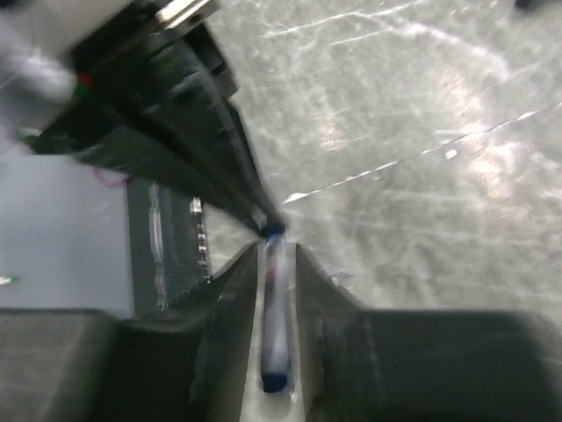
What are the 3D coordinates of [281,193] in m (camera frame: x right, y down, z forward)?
(-0.006, -0.015, 0.342)

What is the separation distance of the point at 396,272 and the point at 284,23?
29.0 centimetres

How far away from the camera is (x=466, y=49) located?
28.1 centimetres

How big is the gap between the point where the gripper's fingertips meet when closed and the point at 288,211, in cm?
18.6

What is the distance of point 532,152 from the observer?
0.246 meters

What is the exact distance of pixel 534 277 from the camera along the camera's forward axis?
0.233 meters

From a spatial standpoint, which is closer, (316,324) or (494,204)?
(316,324)

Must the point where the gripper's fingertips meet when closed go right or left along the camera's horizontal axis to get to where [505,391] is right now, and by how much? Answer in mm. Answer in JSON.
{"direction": "right", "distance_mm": 25}

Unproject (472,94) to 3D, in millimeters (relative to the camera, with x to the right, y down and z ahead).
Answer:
(148, -91, 273)

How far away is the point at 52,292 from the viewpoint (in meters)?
0.496

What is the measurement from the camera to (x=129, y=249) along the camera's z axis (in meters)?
0.430

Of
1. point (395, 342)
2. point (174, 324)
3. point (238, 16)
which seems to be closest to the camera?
point (395, 342)

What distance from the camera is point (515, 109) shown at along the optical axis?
25.6cm

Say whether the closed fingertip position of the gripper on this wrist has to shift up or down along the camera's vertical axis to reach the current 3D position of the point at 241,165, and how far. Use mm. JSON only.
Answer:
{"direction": "up", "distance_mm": 39}

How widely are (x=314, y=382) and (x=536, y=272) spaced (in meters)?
0.240

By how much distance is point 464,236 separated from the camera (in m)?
0.258

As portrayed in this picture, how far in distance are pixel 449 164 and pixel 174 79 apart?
0.762ft

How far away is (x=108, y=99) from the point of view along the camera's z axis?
10.7cm

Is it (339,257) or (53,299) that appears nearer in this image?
(339,257)

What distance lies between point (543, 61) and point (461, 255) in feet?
0.512

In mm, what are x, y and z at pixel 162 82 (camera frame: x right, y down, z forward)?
(-39, -39, 106)

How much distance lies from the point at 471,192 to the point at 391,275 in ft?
0.289

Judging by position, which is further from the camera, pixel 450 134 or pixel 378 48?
pixel 378 48

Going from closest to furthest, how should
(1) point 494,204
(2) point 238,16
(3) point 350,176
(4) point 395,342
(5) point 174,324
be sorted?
1. (4) point 395,342
2. (5) point 174,324
3. (1) point 494,204
4. (3) point 350,176
5. (2) point 238,16

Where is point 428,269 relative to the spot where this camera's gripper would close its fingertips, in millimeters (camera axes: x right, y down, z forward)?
(114, 28, 117)

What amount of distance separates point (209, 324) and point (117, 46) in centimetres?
9.2

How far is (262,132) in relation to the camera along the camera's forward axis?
36.6 cm
